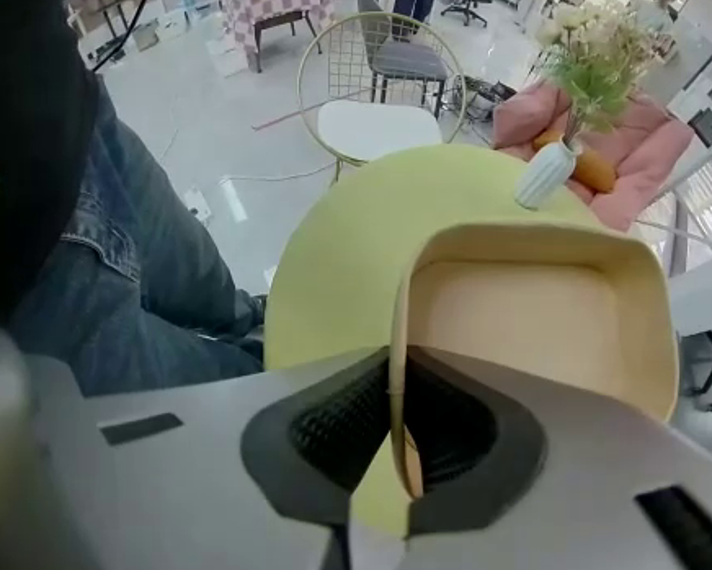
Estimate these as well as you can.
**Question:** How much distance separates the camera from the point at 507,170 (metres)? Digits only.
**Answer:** 0.343

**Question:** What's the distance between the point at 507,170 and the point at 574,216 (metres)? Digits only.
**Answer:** 0.153

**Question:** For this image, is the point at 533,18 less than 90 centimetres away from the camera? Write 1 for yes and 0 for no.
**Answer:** 0

